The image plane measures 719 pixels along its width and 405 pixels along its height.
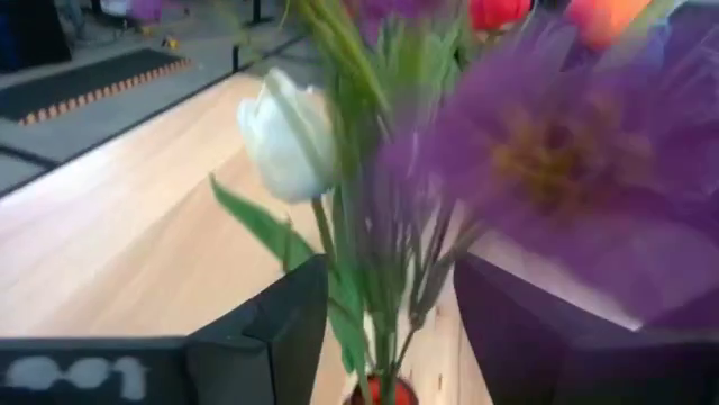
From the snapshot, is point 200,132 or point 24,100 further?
point 24,100

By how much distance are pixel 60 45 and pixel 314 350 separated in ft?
11.41

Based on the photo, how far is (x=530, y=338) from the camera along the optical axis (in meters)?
0.07

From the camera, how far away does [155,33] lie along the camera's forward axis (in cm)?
342.2

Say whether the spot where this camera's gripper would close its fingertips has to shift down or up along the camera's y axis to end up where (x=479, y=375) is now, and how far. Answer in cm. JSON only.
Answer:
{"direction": "down", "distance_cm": 13.9}

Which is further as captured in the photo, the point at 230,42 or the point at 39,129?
the point at 230,42

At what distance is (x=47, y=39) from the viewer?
2.49 m

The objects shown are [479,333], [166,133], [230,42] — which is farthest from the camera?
[230,42]

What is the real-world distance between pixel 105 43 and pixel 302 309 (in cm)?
389.7

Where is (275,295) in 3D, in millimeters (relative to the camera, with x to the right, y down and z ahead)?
(-18, 19, 77)

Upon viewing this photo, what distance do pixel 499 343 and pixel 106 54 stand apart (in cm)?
366.3

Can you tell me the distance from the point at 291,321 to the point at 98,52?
370.5 cm

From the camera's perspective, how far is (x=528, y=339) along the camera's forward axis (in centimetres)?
6.7

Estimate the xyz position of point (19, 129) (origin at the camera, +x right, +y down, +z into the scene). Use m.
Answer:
(-1.796, -0.399, 1.890)

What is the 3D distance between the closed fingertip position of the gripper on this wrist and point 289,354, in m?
0.05

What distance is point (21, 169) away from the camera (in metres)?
1.67

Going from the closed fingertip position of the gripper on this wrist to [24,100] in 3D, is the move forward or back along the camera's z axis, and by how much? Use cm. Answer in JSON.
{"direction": "forward", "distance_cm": 202.2}

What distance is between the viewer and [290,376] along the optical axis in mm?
68

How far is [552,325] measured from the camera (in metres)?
0.06

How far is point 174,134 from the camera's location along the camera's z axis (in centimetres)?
31.3

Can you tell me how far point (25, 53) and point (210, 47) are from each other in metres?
1.35

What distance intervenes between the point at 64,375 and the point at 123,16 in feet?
14.47

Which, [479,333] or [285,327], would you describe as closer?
[285,327]

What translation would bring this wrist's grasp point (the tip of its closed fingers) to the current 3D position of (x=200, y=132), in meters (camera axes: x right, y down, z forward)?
(-0.153, -0.084, 0.211)

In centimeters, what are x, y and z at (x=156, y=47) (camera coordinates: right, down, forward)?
(-179.1, -138.0, 314.5)

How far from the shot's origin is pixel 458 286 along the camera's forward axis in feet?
0.33

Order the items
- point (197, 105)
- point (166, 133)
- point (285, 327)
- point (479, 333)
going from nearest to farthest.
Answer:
point (285, 327) → point (479, 333) → point (166, 133) → point (197, 105)
